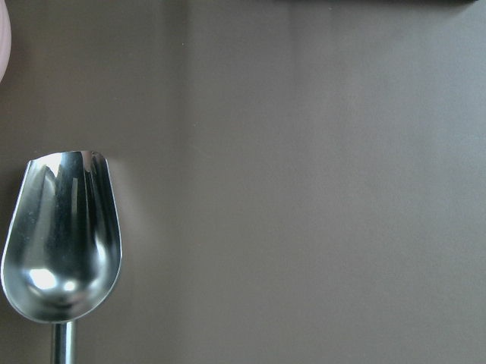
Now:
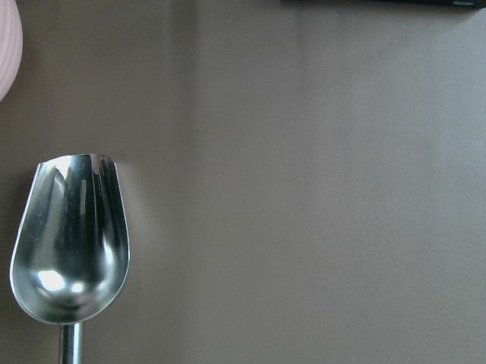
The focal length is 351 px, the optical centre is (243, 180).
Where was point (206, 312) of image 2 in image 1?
[200, 309]
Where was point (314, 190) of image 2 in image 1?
[308, 186]
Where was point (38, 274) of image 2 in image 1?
[29, 272]
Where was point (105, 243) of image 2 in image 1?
[98, 241]
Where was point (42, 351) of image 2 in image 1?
[35, 350]
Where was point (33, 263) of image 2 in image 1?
[24, 262]
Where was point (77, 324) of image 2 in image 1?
[69, 322]
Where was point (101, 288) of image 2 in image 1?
[93, 286]
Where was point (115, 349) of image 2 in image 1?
[108, 348]
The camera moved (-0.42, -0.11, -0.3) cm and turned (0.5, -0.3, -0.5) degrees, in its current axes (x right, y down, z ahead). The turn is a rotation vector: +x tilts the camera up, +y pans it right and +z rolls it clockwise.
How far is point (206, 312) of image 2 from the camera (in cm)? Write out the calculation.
Same point in image 1: (200, 309)
Lens distortion: small
With the camera's turn undone = (200, 309) rotated by (-0.5, 0.3, 0.5) degrees = (201, 312)
Parallax in x = 201 - 206 = -5 px, too small to triangulate
Depth by eye ≈ 32.1 cm
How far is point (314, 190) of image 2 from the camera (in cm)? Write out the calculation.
Same point in image 1: (308, 186)
Lens distortion: small
With the camera's turn undone = (308, 186) rotated by (-0.5, 0.3, 0.5) degrees = (310, 190)
Parallax in x = 310 - 314 = -4 px, too small to triangulate
Depth by eye ≈ 33.2 cm
